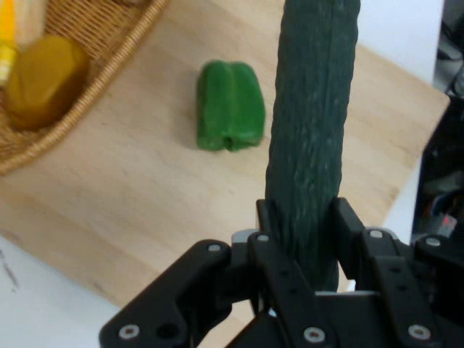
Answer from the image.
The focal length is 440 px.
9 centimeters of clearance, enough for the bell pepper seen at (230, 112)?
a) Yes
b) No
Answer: a
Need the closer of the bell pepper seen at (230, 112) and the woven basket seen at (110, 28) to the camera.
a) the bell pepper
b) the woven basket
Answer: a
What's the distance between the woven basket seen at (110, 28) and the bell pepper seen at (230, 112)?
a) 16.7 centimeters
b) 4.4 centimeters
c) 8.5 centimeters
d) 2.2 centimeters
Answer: a
